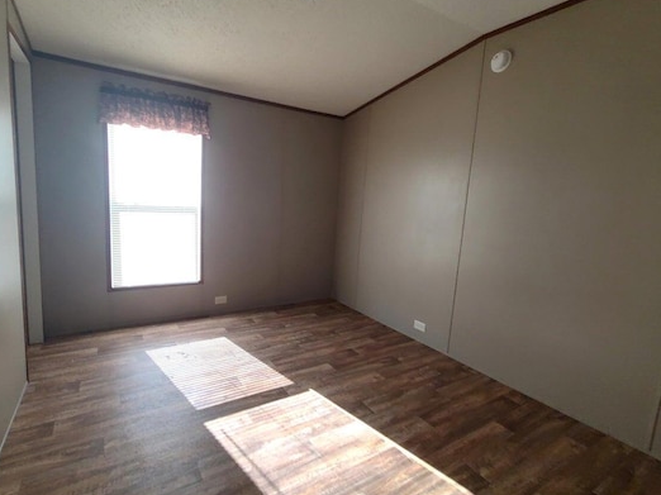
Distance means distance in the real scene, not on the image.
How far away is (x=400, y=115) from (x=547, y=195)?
1.75 meters

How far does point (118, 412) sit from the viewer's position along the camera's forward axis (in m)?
1.90

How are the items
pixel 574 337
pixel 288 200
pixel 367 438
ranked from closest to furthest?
pixel 367 438
pixel 574 337
pixel 288 200

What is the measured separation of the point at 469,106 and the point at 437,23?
29.3 inches

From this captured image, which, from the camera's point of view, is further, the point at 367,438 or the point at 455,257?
the point at 455,257

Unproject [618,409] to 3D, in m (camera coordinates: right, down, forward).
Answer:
(1.83, 1.04, 2.16)

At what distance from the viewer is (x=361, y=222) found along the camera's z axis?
13.4ft

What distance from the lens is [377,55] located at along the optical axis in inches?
114

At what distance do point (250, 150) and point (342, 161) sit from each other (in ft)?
4.42

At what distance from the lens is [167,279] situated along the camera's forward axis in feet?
11.0

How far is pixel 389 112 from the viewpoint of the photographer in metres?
3.65

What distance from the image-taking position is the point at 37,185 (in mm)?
2555

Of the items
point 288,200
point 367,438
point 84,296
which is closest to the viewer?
point 367,438

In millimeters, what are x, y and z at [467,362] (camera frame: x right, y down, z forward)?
(1239, 1059, 2970)

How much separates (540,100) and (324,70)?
189cm

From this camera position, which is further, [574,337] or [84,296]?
[84,296]

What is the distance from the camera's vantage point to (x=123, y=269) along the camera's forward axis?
3075mm

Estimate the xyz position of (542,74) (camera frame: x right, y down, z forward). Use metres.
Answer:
(1.56, -1.29, 2.43)

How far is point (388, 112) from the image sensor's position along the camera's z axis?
367cm

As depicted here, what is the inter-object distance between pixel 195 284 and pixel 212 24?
2.57 metres

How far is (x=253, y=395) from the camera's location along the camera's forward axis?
2.22 meters

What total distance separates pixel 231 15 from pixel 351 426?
9.94 ft
